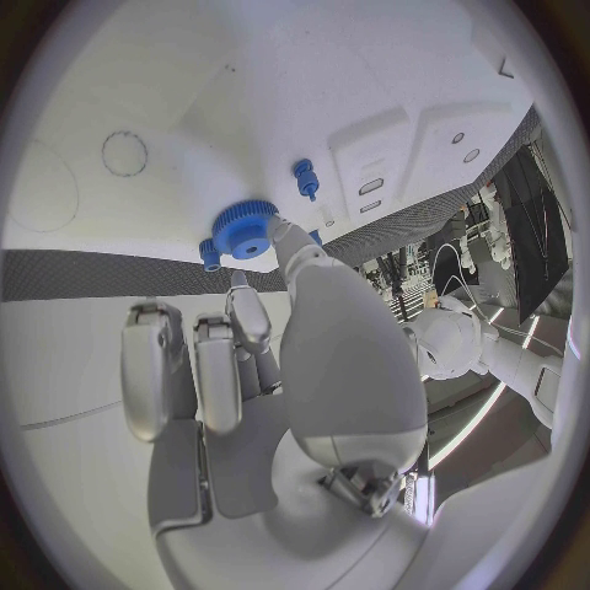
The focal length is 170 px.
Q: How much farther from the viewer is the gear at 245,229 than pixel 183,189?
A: Approximately 4.4 cm.
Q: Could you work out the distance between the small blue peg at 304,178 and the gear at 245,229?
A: ~5.6 cm
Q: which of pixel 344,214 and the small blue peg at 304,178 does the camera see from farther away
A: It would be pixel 344,214.
